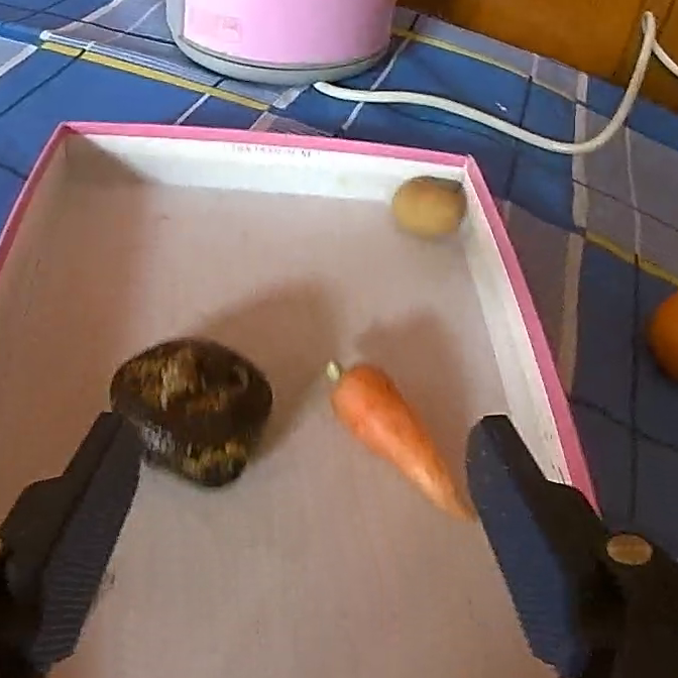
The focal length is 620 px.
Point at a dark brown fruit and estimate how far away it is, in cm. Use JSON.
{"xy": [196, 404], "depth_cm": 17.1}
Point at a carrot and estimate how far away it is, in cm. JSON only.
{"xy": [369, 404], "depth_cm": 18.9}
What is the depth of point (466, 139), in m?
0.34
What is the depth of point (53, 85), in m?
0.34
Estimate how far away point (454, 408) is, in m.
0.21
